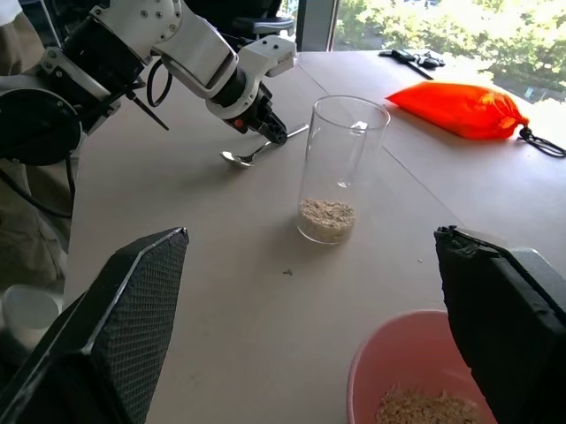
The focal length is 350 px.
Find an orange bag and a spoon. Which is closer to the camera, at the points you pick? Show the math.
Orange bag: pixel (474, 112), depth ≈ 52.8 cm
Spoon: pixel (242, 162), depth ≈ 43.2 cm
Depths: 43.2 < 52.8
Answer: spoon
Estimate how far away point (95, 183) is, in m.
0.393
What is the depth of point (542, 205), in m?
0.425
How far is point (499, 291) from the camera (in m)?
0.070
